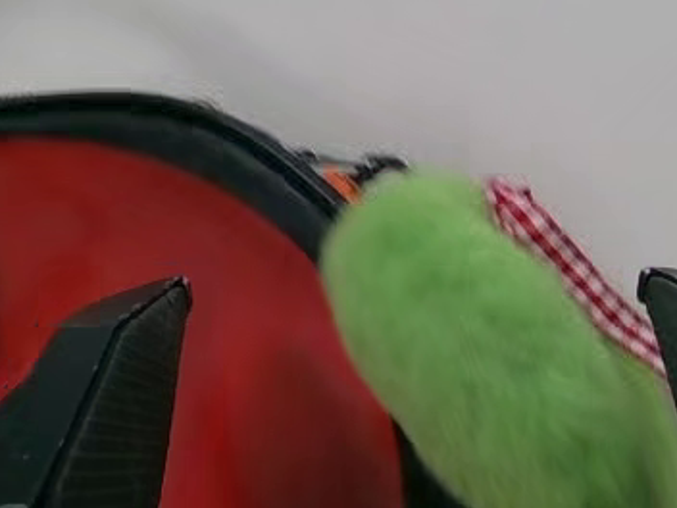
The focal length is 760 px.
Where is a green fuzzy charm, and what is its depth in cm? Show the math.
Position in the image: (549, 431)
Edges: (429, 466), (587, 319)
Apparent size = √((587 - 429)² + (466 - 319)²) = 216 px
Actual size ≈ 3.0 cm
Distance from the camera = focal length × actual size / apparent size = 760 × 3.0 / 216 = 10.6 cm
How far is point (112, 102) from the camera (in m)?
0.15
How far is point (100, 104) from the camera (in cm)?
15.2
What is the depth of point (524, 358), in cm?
10.1
